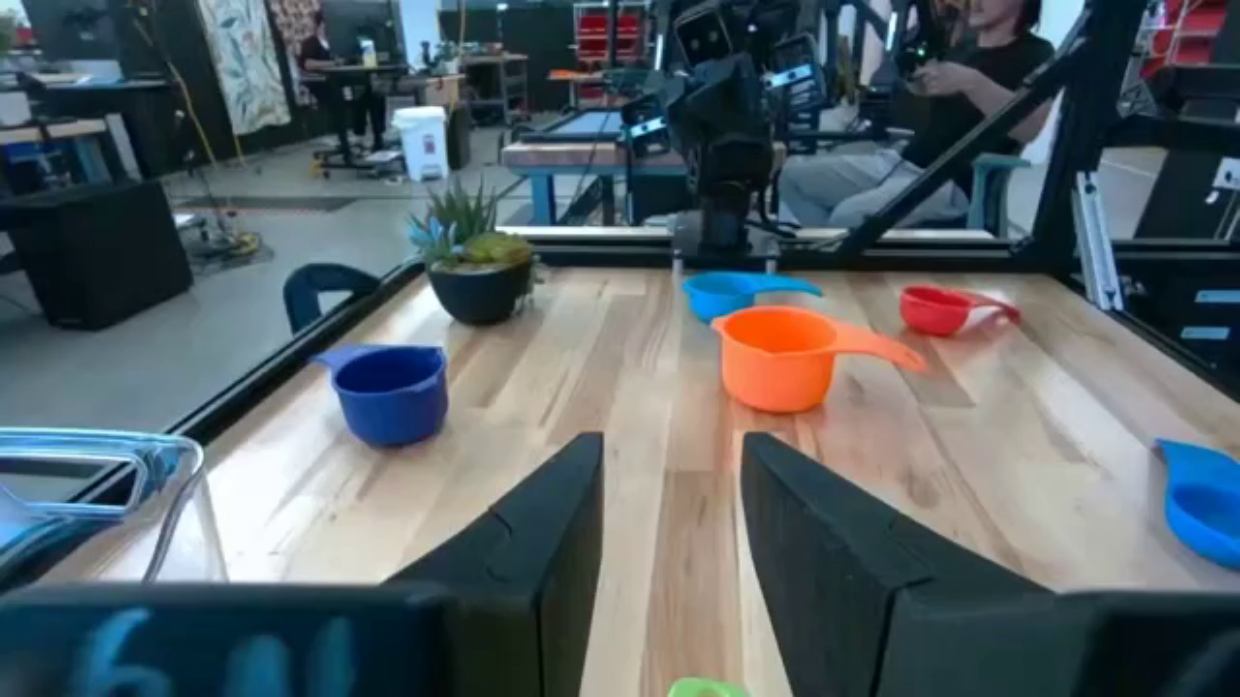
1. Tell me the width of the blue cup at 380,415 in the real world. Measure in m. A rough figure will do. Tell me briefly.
The real-world width of the blue cup at 380,415 is close to 0.07 meters.
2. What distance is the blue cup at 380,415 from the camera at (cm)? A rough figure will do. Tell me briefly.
The distance between the lens and the blue cup at 380,415 is 41 centimeters.
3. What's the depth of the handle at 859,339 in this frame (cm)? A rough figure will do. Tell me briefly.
The handle at 859,339 is at a depth of 44 centimeters.
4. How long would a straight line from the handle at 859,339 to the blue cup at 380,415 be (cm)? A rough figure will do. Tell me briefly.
The distance from the handle at 859,339 to the blue cup at 380,415 is 33 centimeters.
